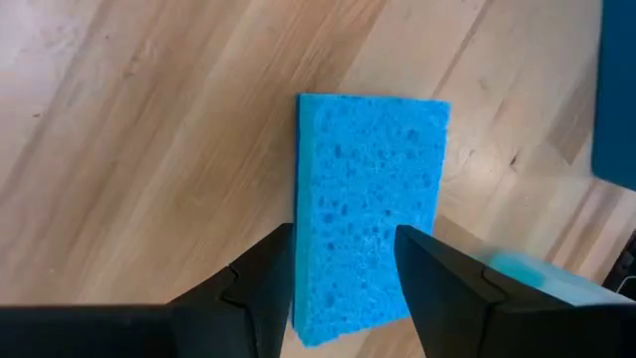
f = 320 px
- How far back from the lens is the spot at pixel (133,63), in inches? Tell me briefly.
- From where the picture was taken, the spot at pixel (133,63) is about 3.8 inches away.
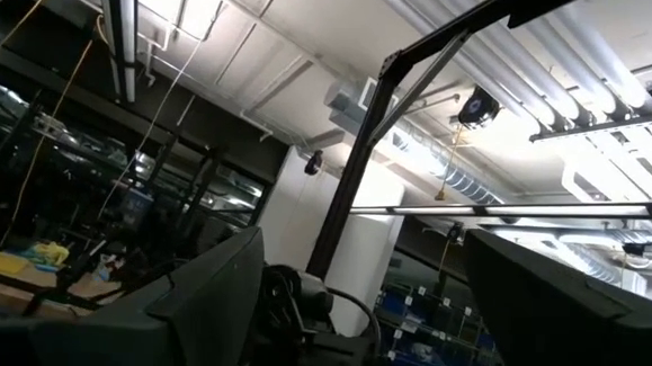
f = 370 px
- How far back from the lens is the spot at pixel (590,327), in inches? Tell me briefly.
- From where the picture was taken, the spot at pixel (590,327) is about 2.4 inches away.
